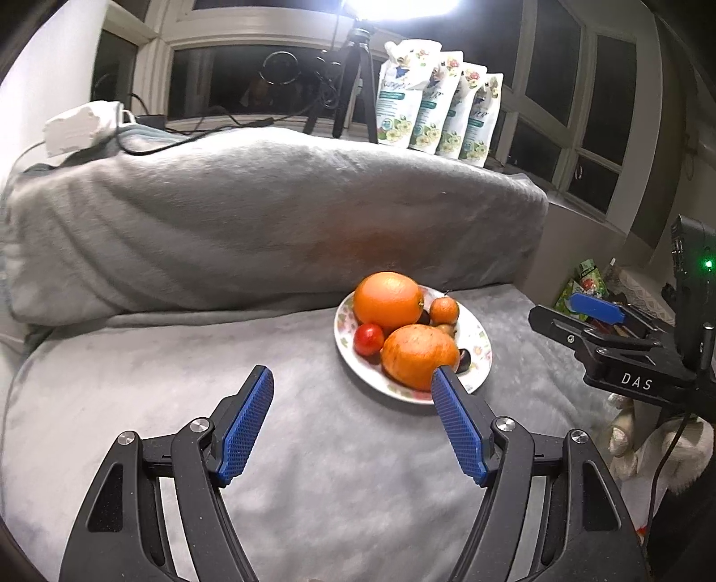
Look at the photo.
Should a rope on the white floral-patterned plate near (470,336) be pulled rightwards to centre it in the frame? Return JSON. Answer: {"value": "no"}
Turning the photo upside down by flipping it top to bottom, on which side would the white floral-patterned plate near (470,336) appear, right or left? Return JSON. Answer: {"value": "right"}
